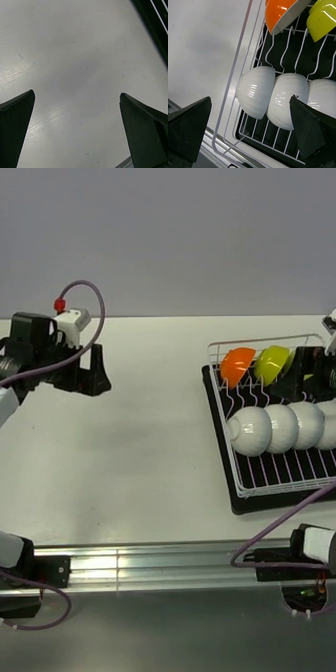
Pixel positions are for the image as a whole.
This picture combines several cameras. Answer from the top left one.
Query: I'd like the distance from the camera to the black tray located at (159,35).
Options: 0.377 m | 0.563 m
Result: 0.377 m
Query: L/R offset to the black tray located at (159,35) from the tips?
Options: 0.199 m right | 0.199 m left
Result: 0.199 m right
